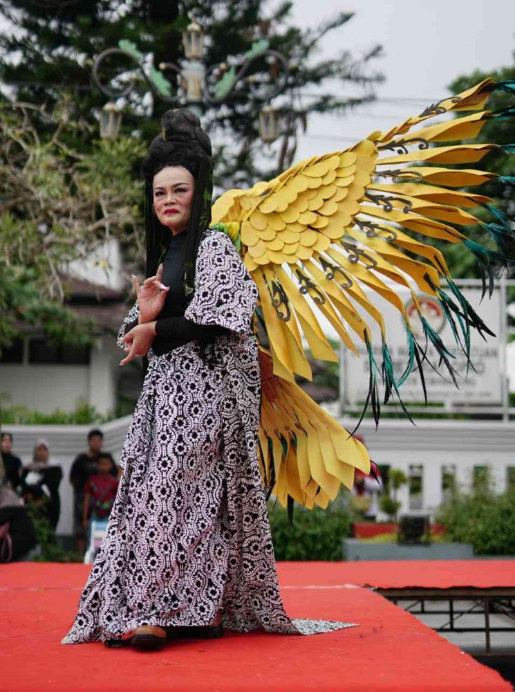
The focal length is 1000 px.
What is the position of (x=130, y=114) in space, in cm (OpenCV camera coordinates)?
(-185, -337, 1461)

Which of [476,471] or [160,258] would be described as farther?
[476,471]

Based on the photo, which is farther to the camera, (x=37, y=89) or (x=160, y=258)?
(x=37, y=89)

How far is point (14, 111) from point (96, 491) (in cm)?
541

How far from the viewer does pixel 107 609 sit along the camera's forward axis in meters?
3.22

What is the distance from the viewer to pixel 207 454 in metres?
3.37

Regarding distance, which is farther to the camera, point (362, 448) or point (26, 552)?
point (26, 552)

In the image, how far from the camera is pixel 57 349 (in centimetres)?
1736

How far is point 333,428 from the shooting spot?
3.75 meters

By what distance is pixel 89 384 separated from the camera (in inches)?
674

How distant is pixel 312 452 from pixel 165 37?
1286cm

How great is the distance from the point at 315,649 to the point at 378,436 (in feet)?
30.5

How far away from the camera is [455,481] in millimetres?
11500

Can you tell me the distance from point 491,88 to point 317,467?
1493 millimetres

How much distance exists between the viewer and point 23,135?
1082 centimetres

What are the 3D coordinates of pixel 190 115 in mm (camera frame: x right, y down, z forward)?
(-243, -834, 3627)

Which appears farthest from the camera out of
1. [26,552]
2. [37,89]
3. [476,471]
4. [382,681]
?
[37,89]

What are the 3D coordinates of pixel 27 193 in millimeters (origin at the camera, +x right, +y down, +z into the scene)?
(-2300, -1528, 10047)

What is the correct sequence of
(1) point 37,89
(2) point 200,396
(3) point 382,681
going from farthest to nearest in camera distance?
(1) point 37,89, (2) point 200,396, (3) point 382,681

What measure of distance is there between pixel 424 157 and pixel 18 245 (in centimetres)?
670

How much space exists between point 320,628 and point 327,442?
2.20ft

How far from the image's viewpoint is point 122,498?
11.1ft

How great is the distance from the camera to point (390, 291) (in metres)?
3.55
